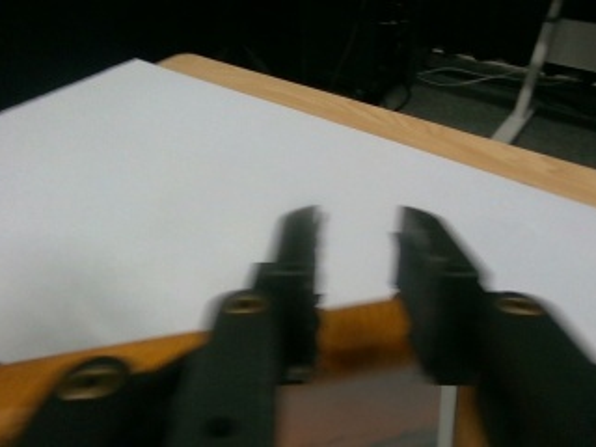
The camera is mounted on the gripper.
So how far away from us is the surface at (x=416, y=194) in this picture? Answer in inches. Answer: 13.5 in or so.
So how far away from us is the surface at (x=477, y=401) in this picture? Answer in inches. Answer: 2.7 in or so.
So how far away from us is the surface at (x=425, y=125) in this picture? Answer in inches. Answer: 17.9 in or so.
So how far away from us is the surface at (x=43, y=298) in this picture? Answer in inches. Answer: 11.3 in or so.
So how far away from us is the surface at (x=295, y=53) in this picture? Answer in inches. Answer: 59.9 in or so.
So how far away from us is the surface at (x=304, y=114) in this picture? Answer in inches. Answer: 17.9 in or so.
